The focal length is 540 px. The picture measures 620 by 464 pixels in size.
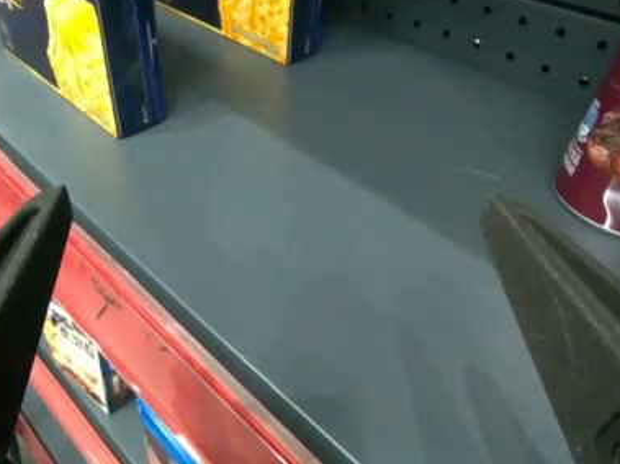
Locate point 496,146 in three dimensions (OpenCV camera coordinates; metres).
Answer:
(0.112, -0.053, 0.343)

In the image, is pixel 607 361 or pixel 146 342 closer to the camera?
pixel 607 361

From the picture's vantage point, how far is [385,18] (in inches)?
17.50

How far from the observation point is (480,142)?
345 mm

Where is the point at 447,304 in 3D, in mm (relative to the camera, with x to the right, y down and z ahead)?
(62, 33, 258)

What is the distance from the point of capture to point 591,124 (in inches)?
11.40

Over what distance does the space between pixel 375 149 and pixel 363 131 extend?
2.0 centimetres

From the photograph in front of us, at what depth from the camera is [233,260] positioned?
0.872 feet

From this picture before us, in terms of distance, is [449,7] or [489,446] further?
[449,7]

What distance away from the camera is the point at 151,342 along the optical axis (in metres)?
0.247

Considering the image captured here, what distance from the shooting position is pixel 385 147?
1.105ft

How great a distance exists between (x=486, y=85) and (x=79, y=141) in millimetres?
280

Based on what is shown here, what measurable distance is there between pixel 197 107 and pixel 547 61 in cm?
24.2

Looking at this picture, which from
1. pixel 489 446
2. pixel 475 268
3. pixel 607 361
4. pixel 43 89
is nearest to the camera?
pixel 607 361

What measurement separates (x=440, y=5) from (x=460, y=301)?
0.827 ft

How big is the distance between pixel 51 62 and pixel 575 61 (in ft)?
1.149

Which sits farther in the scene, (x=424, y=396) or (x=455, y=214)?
(x=455, y=214)

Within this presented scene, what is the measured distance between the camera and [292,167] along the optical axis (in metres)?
0.318

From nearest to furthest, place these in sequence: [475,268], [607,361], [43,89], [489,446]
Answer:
1. [607,361]
2. [489,446]
3. [475,268]
4. [43,89]

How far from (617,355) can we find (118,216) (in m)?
0.245

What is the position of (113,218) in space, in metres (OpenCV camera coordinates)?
(-0.105, -0.008, 0.278)

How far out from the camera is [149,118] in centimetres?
33.2

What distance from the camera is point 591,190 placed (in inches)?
11.71
